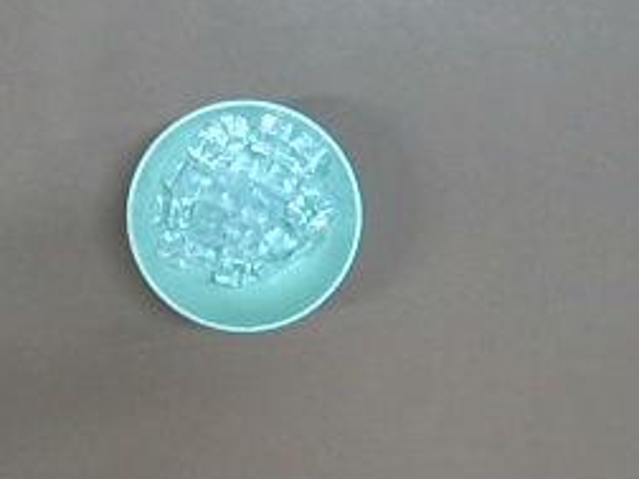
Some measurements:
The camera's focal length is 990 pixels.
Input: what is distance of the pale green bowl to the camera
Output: 577 mm
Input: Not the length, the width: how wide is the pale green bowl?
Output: 137 mm
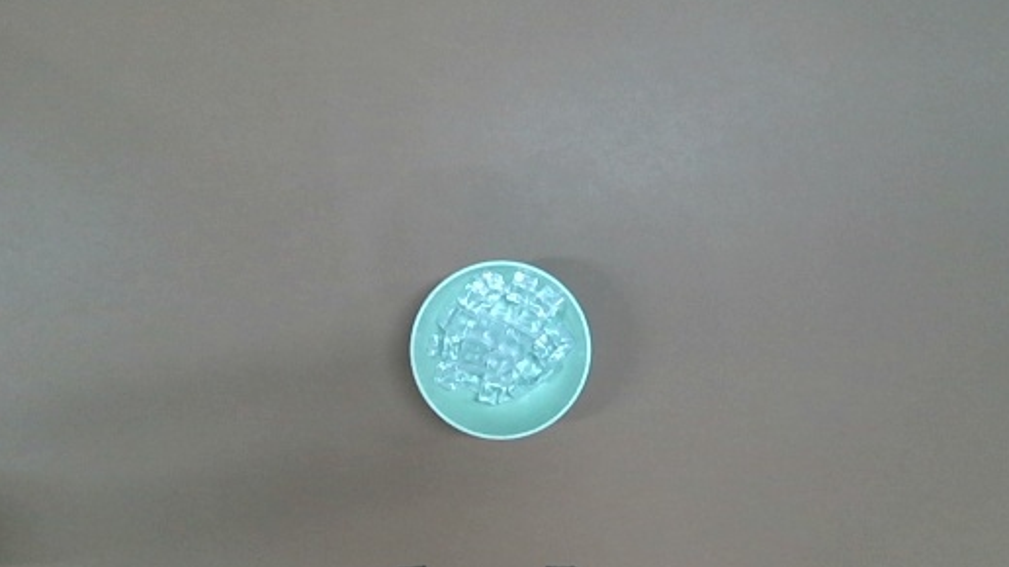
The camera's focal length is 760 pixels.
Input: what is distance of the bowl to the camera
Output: 587 mm
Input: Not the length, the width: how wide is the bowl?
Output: 137 mm
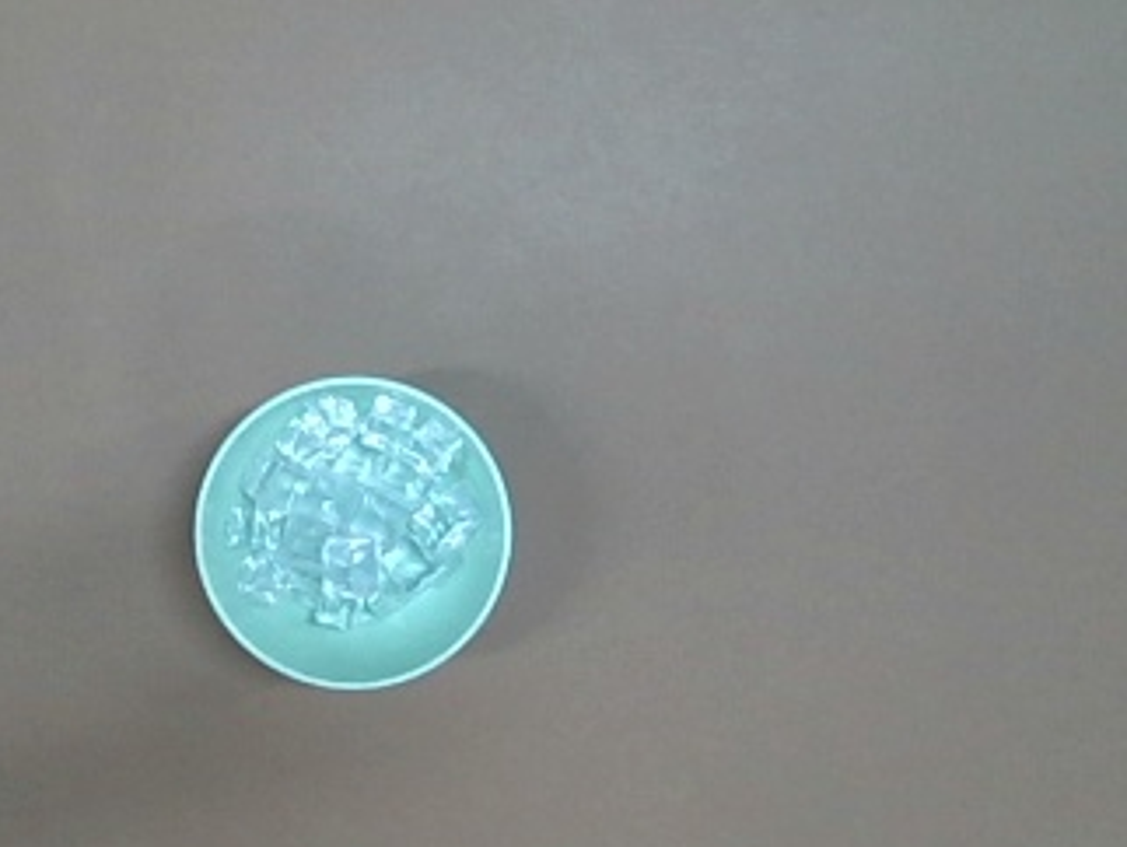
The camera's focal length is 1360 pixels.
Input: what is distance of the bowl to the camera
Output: 603 mm
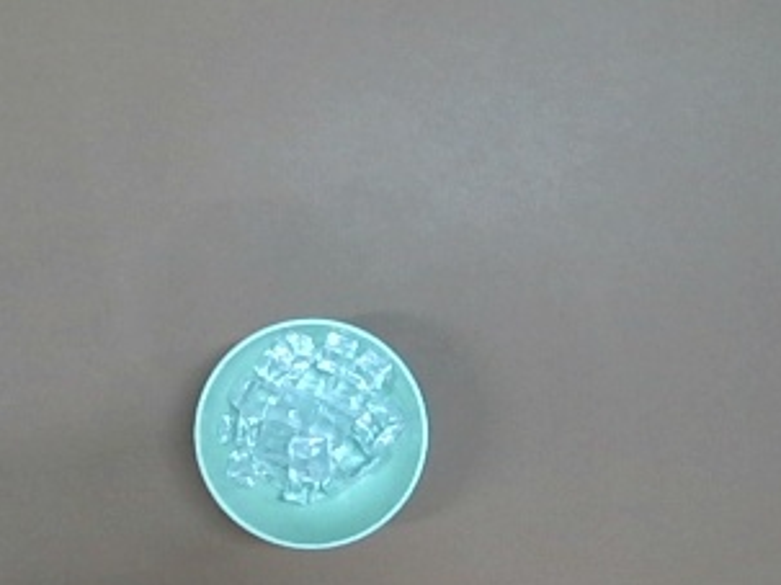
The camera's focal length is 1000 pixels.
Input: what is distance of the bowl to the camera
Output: 593 mm
